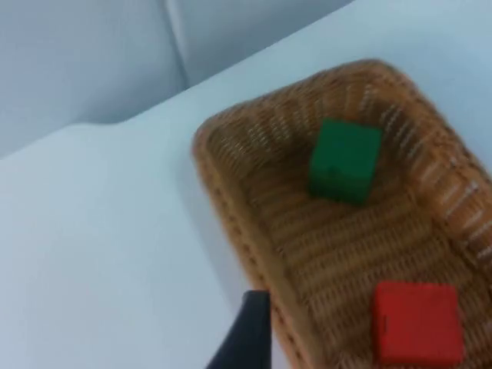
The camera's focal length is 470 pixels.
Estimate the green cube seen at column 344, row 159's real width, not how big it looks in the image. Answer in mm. 48 mm
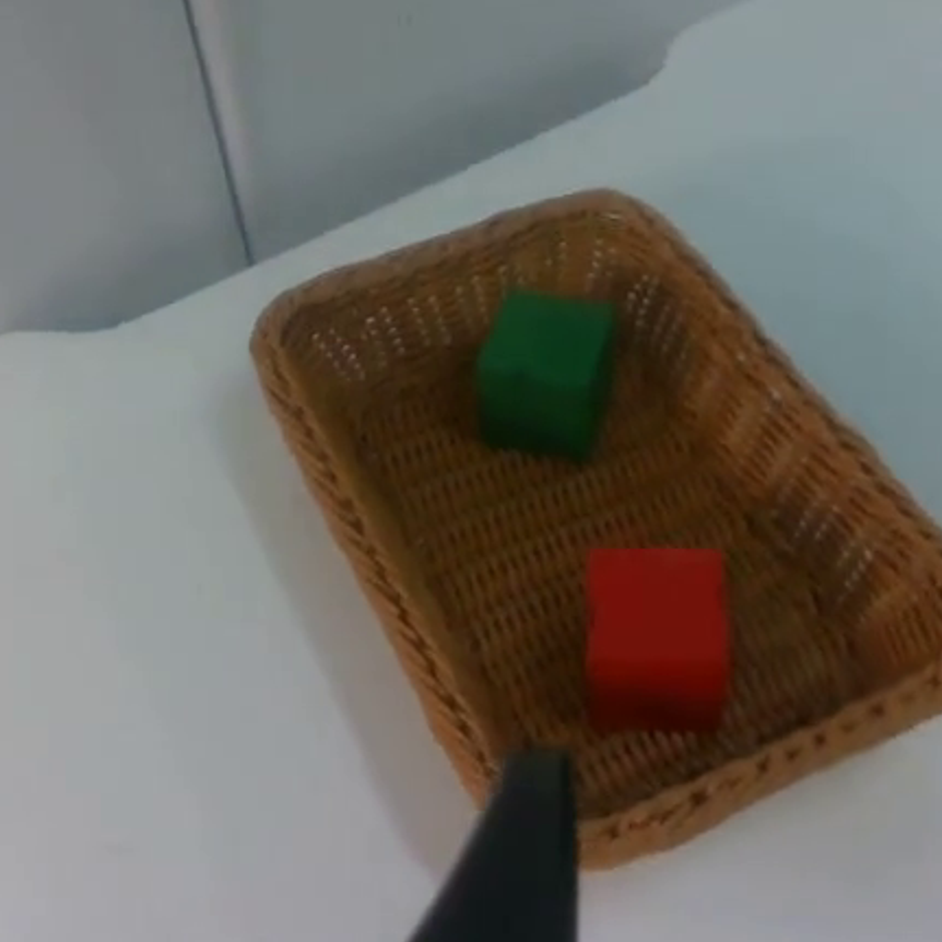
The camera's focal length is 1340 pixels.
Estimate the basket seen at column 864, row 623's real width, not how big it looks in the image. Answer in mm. 194 mm
